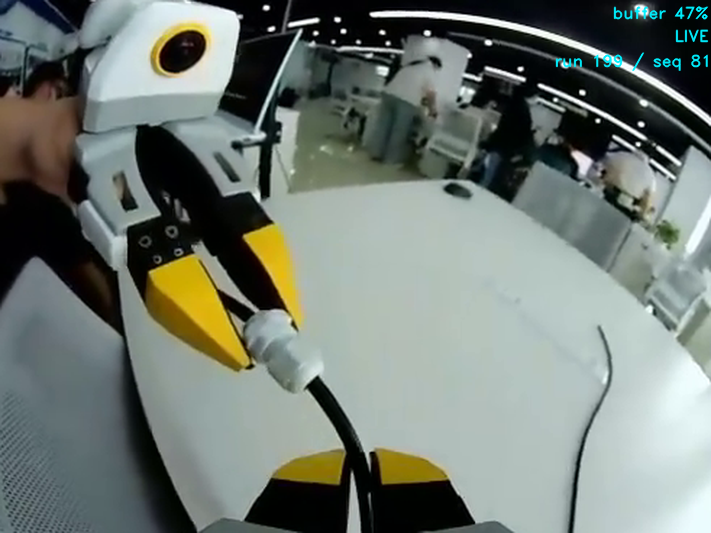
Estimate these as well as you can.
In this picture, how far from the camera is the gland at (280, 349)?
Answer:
The distance between the lens and the gland at (280, 349) is 9.8 centimeters.
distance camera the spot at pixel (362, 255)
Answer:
From the lens, the spot at pixel (362, 255) is about 53.5 centimeters away.
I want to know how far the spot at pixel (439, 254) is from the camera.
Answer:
In camera coordinates, the spot at pixel (439, 254) has a depth of 59.5 centimeters.
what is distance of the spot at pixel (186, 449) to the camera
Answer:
The camera is separated from the spot at pixel (186, 449) by 21.5 centimeters.
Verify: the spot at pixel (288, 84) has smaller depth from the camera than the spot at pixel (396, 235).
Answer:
no
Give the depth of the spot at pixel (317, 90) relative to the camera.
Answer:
From the viewpoint of this photo, the spot at pixel (317, 90) is 497.7 centimeters away.
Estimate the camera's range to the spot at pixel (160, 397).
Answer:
The spot at pixel (160, 397) sits 25.1 centimeters from the camera.
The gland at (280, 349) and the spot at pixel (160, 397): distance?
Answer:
Straight-line distance, the gland at (280, 349) to the spot at pixel (160, 397): 25.7 centimeters.
